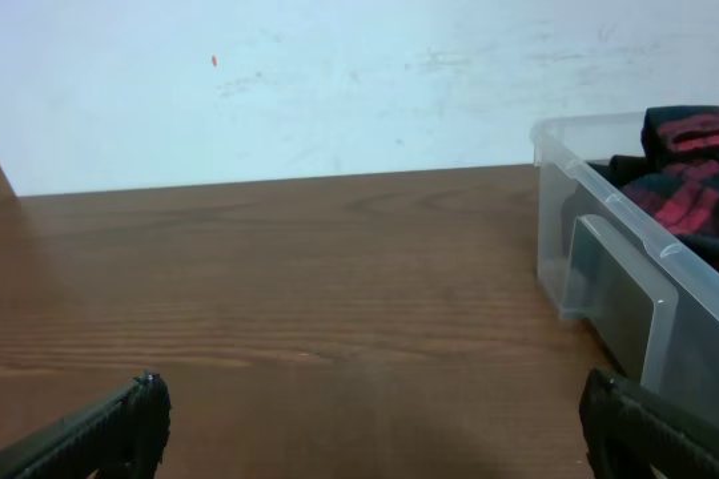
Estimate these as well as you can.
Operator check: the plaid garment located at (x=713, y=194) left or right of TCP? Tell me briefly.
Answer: My answer: right.
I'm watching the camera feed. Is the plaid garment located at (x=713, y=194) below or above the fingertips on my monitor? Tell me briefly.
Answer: The plaid garment located at (x=713, y=194) appears above the fingertips in the shot.
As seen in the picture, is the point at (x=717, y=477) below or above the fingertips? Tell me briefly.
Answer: In the picture, the point at (x=717, y=477) is below the fingertips.
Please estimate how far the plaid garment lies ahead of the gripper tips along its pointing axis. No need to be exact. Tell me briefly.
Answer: Roughly 15 centimeters ahead of the tips.
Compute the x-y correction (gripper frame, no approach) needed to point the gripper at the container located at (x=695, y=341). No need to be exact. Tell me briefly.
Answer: Shift 16 centimeters right and 6 centimeters down.
